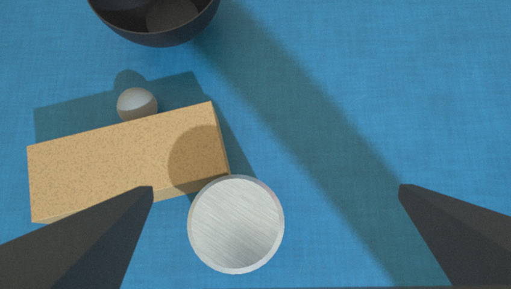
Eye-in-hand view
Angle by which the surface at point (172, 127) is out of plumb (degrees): 90
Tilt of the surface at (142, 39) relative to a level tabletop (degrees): 82
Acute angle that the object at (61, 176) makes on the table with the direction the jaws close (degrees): 14
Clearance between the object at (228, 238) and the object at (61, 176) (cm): 1.4
